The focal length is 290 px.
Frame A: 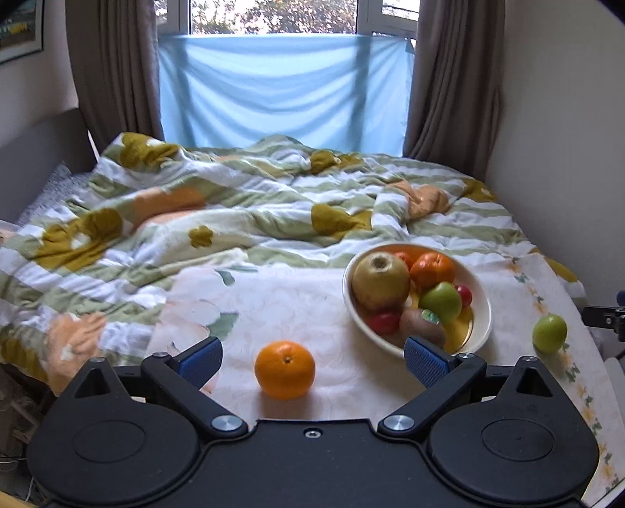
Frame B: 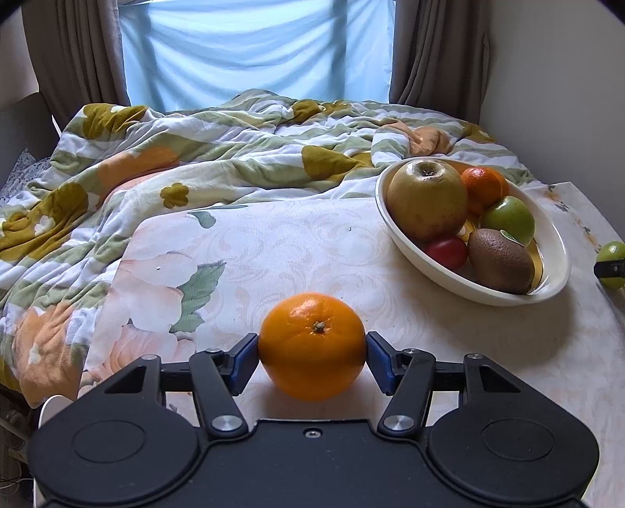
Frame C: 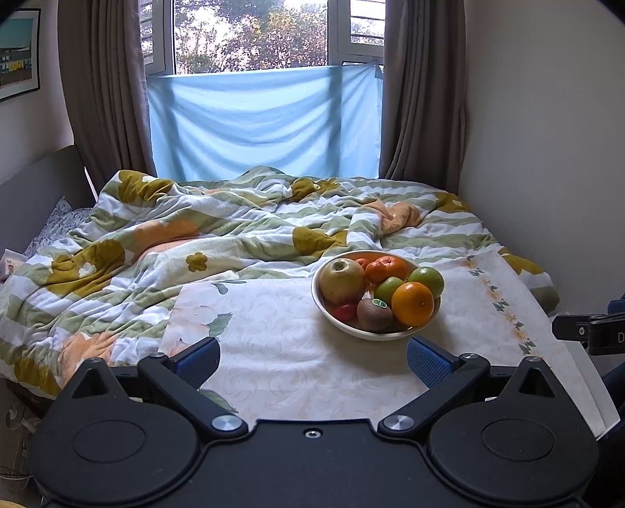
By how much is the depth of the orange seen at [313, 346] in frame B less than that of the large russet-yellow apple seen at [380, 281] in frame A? 19.2 cm
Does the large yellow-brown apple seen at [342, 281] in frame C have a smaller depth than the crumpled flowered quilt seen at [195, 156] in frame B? yes
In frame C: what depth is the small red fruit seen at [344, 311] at 40.3 cm
